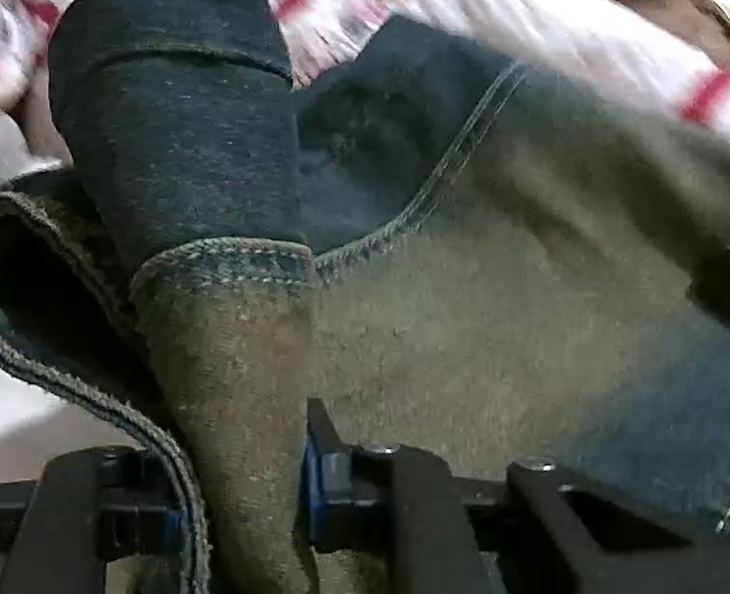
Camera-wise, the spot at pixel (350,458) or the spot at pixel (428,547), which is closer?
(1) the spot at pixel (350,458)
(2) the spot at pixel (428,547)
(2) the spot at pixel (428,547)
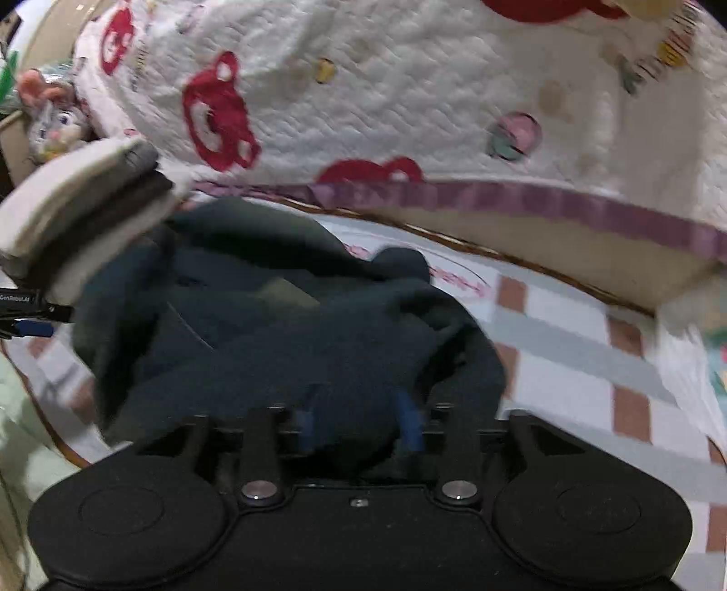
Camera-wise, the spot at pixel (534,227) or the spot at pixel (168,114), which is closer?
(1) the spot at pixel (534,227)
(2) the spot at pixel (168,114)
(1) the spot at pixel (534,227)
